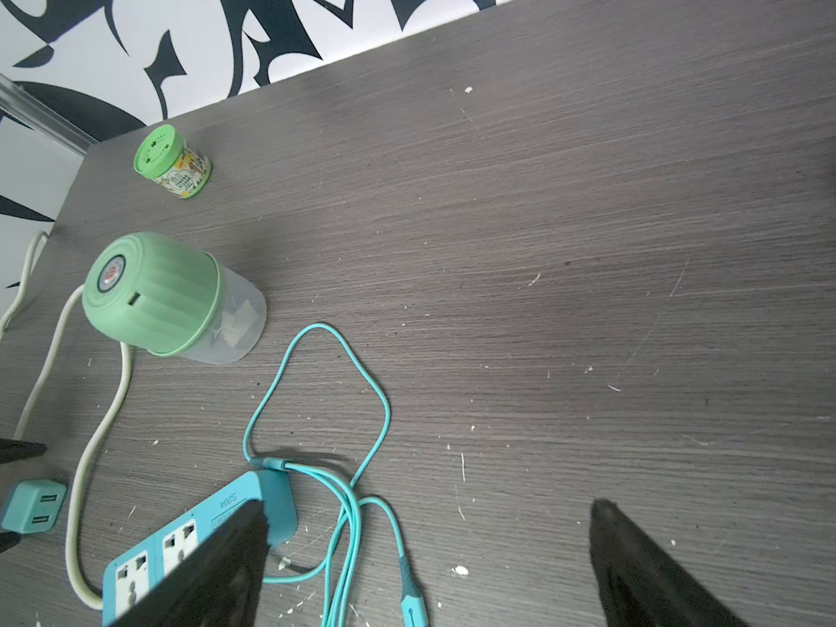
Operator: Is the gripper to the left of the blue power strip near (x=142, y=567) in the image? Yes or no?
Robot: no
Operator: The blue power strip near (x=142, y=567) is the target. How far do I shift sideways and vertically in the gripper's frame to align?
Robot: The gripper should go 23.2 cm to the left and 19.4 cm down.
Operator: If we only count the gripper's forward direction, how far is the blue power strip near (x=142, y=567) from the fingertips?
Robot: 9.6 cm or so.
